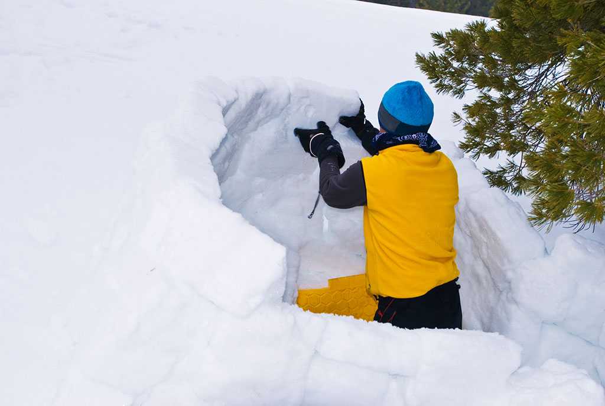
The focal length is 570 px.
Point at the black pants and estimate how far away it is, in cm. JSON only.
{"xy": [423, 309], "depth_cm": 230.1}
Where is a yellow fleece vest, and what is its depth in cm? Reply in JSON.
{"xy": [409, 221], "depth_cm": 222.9}
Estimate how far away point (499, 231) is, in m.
2.415
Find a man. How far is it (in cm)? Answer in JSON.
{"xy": [399, 206], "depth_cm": 222.4}
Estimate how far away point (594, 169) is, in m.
2.059
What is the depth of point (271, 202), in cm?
300.3
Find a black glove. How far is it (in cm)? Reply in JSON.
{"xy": [361, 128], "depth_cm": 299.2}
